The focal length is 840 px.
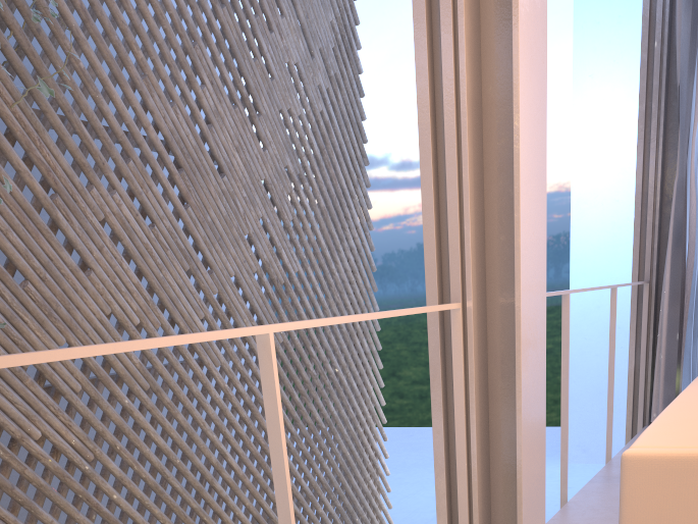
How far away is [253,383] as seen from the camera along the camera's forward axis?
3879 millimetres

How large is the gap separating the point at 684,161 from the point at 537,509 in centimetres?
184

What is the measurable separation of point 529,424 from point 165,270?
218 cm

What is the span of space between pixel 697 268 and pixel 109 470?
2101 millimetres

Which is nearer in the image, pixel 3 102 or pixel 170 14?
pixel 3 102

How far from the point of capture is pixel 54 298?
277 centimetres

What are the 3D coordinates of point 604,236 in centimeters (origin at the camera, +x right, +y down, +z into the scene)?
(258, -25, 930)

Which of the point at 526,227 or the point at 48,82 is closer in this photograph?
the point at 526,227

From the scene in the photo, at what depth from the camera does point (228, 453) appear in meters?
3.59

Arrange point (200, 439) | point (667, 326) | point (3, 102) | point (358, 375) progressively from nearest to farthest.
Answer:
1. point (3, 102)
2. point (667, 326)
3. point (200, 439)
4. point (358, 375)

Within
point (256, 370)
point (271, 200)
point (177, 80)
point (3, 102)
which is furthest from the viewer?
point (271, 200)

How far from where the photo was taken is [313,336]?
180 inches

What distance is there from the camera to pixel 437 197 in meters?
1.47

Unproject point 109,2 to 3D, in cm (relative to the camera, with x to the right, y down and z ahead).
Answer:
(-76, -74, 333)

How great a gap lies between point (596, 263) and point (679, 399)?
27.8ft

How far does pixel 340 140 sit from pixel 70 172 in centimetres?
238

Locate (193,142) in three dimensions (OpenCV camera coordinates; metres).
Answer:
(-0.58, -0.40, 3.69)

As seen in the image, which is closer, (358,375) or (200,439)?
(200,439)

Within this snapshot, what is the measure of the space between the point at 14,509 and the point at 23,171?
950 mm

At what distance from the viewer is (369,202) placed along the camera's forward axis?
5.53 metres

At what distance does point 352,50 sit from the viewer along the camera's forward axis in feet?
18.0

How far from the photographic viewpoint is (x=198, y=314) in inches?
140

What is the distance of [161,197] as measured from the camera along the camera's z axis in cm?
342
